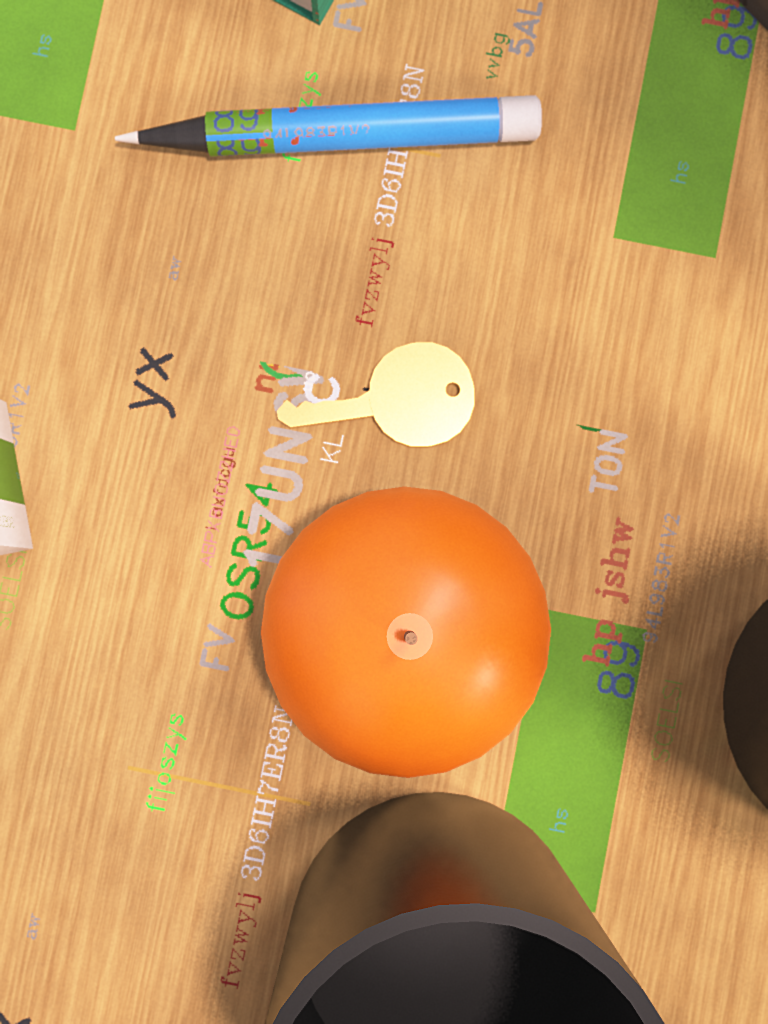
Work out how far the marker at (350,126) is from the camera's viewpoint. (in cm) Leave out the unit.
29.7
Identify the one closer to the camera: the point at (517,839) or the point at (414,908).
point at (414,908)
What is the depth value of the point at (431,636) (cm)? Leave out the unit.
23.8
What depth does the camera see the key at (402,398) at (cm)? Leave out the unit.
30.0
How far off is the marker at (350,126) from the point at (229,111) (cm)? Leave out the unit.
3.2
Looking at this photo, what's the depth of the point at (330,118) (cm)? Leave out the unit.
29.6
